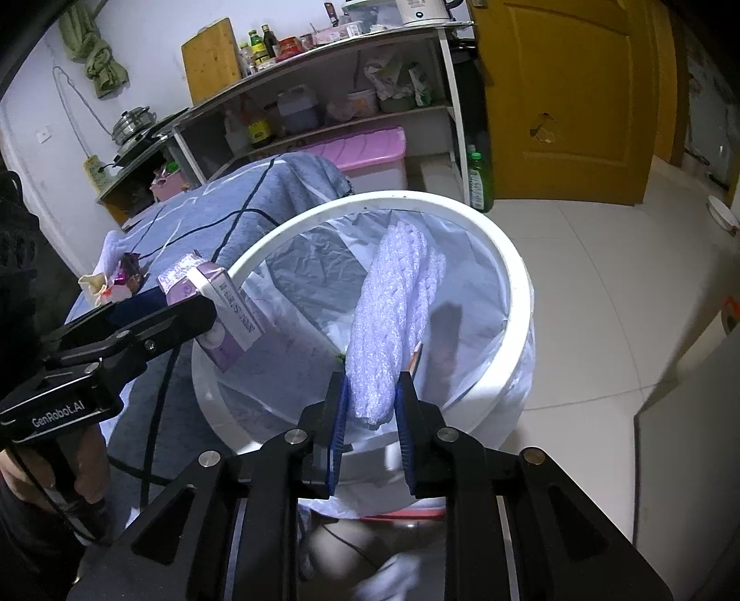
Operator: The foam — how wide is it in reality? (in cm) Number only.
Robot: 3.5
